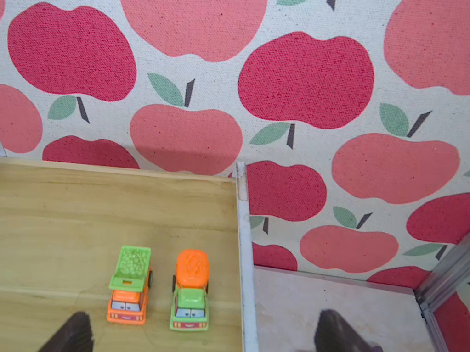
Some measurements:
Gripper needs clearance from the orange car at pixel x=127, y=294. Right or left?
Answer: Right
If the gripper travels 60 mm the way it's pointing, do its fingertips stop short of the point level with the orange car at pixel x=127, y=294? (Y/N)
Answer: Y
With a reach of 200 mm from the fingertips, would the gripper be unable to touch the green car at pixel x=189, y=294 without moving the arm? (Y/N)
Answer: N
